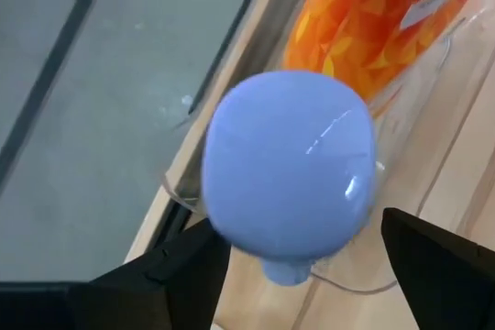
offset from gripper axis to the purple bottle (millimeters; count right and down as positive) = [-8, -28]
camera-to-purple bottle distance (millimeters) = 75
